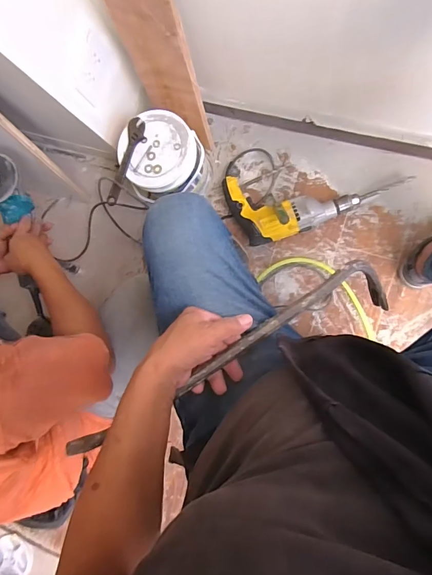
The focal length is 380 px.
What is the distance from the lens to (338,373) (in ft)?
1.106

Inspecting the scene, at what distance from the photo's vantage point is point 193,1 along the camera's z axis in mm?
647

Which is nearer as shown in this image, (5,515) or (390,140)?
(5,515)

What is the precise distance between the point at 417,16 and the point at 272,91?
0.338m

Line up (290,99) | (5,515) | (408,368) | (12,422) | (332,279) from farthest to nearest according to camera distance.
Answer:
(290,99), (5,515), (332,279), (12,422), (408,368)

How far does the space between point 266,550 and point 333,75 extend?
31.52 inches

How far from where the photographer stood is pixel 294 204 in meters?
0.888

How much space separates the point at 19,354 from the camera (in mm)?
450

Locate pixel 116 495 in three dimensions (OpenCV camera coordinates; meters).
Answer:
(-0.099, 0.206, 0.374)

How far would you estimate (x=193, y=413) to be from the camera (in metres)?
0.501

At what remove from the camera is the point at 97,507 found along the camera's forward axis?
14.40 inches

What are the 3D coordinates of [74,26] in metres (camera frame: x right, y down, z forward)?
(-0.257, -0.473, 0.684)

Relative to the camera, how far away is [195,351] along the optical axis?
425 mm

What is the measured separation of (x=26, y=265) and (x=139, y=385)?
0.409m

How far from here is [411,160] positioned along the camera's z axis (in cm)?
89.3

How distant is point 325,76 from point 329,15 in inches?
5.84

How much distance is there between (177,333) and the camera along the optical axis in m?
0.438

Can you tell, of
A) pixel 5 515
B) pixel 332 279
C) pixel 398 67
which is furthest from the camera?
pixel 398 67

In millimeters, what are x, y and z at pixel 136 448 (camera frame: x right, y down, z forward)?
(-83, 169, 398)

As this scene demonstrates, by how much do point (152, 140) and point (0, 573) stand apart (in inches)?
48.59

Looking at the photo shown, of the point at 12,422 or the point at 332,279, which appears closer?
the point at 12,422

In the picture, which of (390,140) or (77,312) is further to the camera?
(390,140)

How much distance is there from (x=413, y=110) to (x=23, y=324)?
112.4cm
